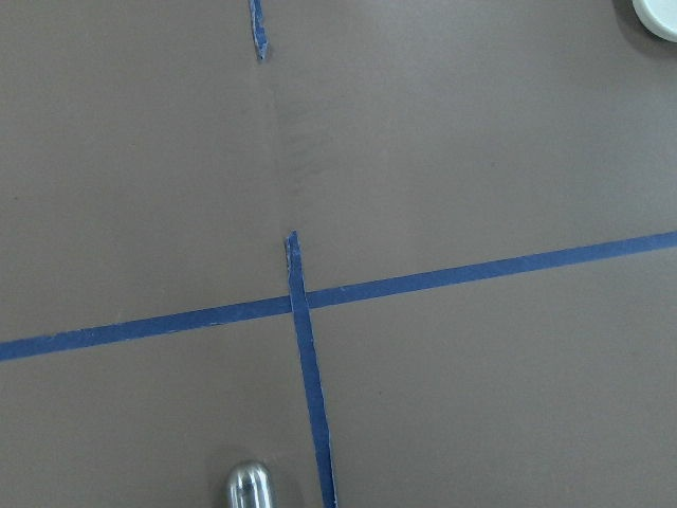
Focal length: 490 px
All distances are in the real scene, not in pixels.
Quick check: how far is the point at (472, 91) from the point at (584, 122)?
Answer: 79 millimetres
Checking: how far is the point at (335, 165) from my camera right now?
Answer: 295 millimetres
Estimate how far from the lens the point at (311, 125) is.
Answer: 296 millimetres
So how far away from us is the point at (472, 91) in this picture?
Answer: 314 millimetres
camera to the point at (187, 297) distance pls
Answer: 274 millimetres
